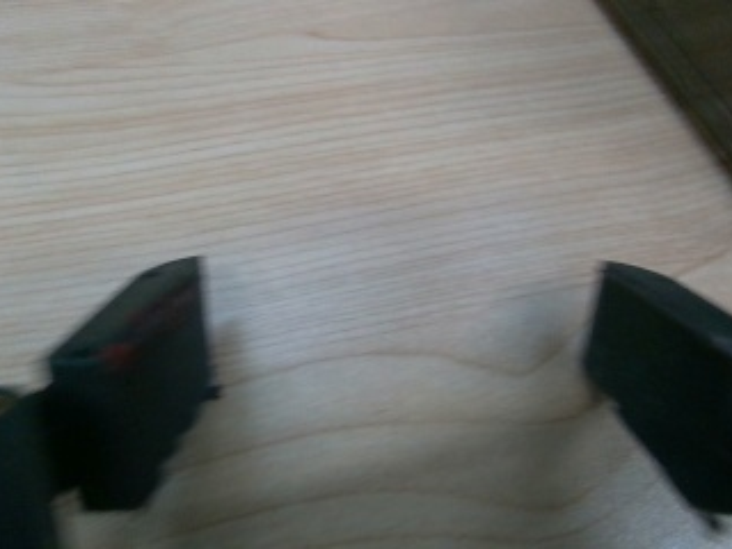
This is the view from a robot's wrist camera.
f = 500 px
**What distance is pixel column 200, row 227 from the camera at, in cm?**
11 cm or so.

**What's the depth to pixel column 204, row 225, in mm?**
I'd estimate 115 mm.

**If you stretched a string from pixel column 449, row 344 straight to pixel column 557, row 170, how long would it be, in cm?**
My estimate is 6 cm.

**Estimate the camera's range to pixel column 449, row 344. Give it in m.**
Looks like 0.10 m.

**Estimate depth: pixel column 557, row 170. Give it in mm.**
It's about 126 mm away.

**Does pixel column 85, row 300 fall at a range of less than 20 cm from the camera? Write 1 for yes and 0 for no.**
1

